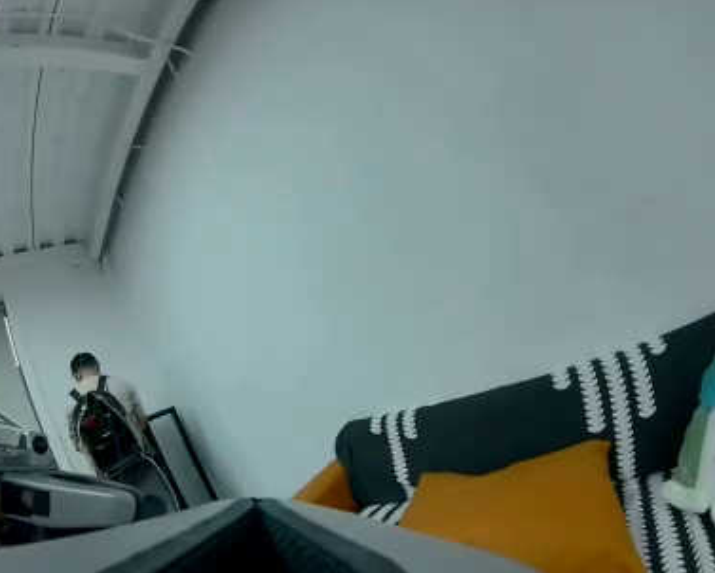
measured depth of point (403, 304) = 92.5 cm
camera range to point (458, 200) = 83.6 cm
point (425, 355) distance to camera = 89.7 cm
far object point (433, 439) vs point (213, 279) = Point (213, 279)
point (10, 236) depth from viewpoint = 120.7 cm
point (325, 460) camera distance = 109.0 cm
